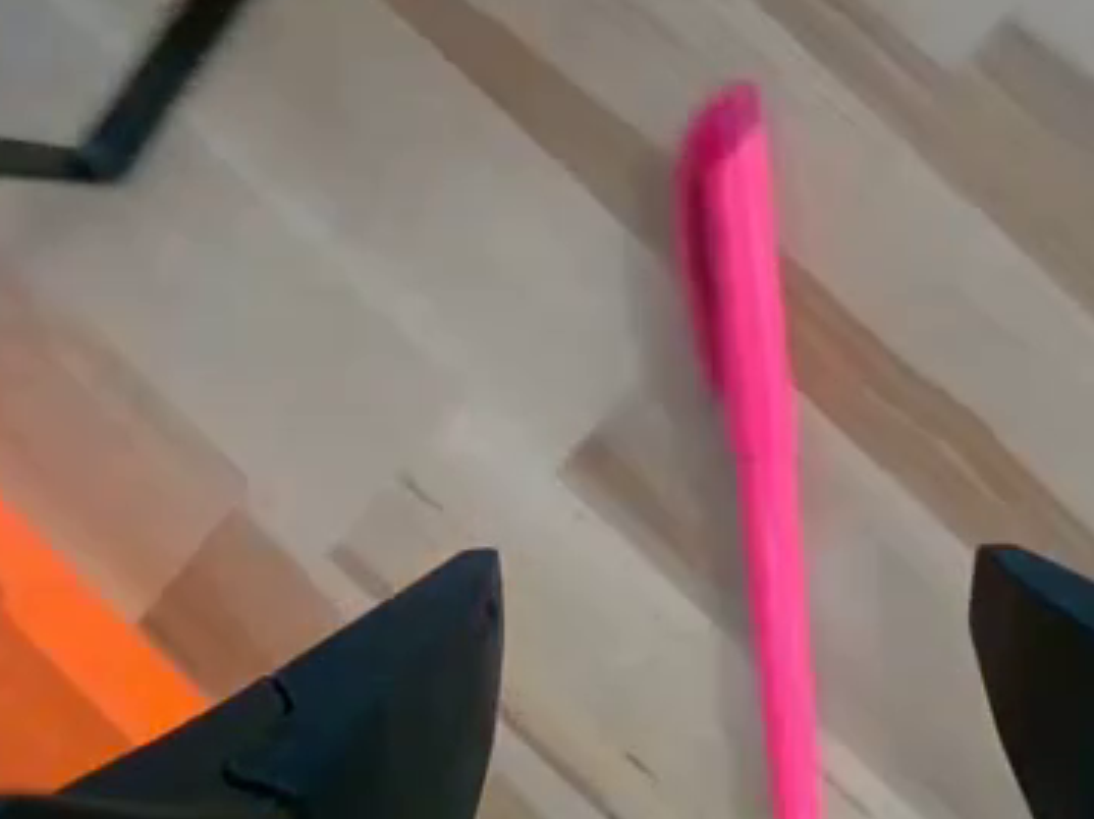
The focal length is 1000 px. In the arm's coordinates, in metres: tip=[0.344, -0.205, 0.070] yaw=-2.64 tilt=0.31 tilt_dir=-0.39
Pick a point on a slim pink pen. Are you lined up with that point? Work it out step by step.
Slim pink pen: at (753, 447)
Going straight down, the gripper lands at: (793, 474)
Offset right in the image ≈ -0.007 m
Offset up in the image ≈ 0.005 m
Image right, in the arm's axes = (cos(yaw), sin(yaw)) = (cos(-2.64), sin(-2.64)) = (-0.877, -0.481)
Image up, in the arm's axes = (-sin(yaw), cos(yaw)) = (0.481, -0.877)
Move = offset right × image right + offset up × image up = -0.007 × (-0.877, -0.481) + 0.005 × (0.481, -0.877) = (0.009, -0.001) m
Target = tip + move = (0.344, -0.205) + (0.009, -0.001) = (0.353, -0.206) m
Distance to move = √(0.009² + (-0.001)²) = 0.009 m
Lined up (within 0.02 m)? 0.009 < 0.02, so yes
